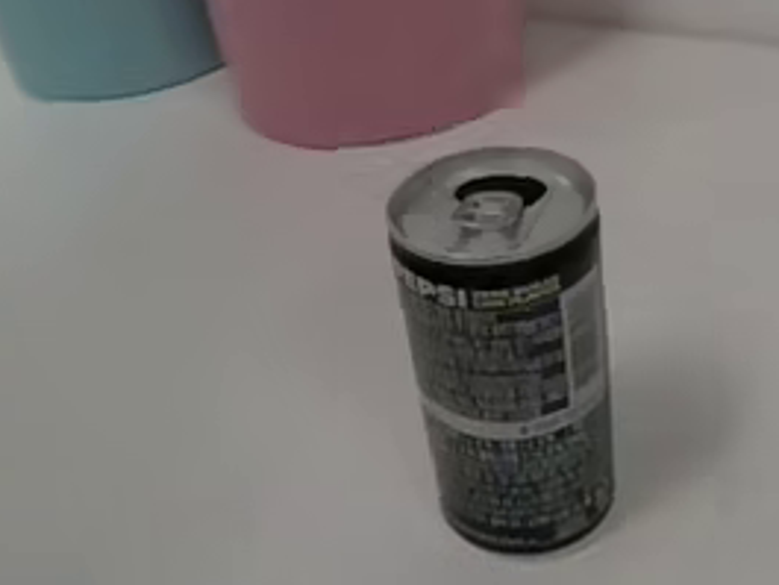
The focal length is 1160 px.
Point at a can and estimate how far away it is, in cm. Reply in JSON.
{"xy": [507, 345], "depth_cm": 27.9}
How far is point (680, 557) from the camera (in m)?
0.317
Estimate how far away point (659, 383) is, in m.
0.375
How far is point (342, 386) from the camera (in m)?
0.393
